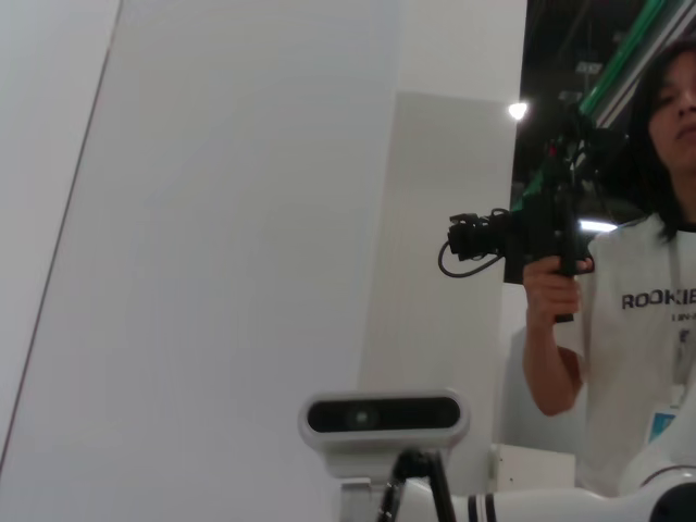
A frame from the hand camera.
Q: How far away from the viewer does point column 409, row 34 sit?
A: about 77.8 inches
Q: Camera-wise, point column 133, row 364 or point column 644, row 322, which is closer?
A: point column 133, row 364
Q: how far between point column 644, row 322 and point column 409, row 34
A: about 46.8 inches
Q: Please verify whether the lens is less than 20 inches from point column 622, row 276. Write 1 for yes and 0 for no.
A: 0
Q: Do you think point column 154, row 61 or point column 147, row 506 is closer to the camera?
A: point column 147, row 506
Q: Looking at this photo, what's the depth of point column 396, row 337?
A: about 67.6 inches
Q: How far is it from point column 396, row 337 over to point column 154, row 61?
A: about 40.5 inches
